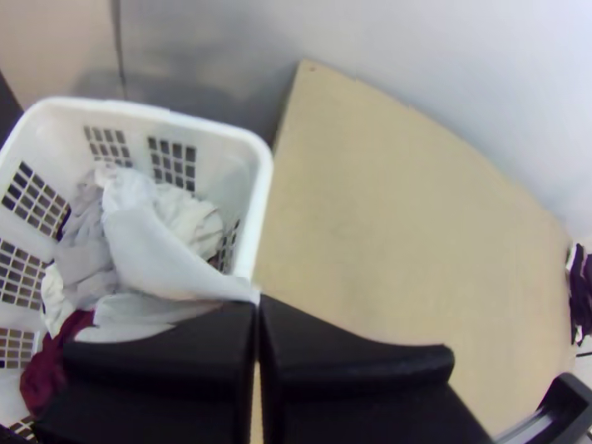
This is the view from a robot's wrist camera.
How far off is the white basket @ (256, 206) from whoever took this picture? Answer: 12.8 inches, roughly.
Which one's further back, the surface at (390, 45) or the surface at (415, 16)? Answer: The surface at (390, 45) is the more distant one.
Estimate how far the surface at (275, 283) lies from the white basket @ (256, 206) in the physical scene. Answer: I get 3.5 inches.
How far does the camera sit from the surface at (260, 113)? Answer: About 25.7 inches.
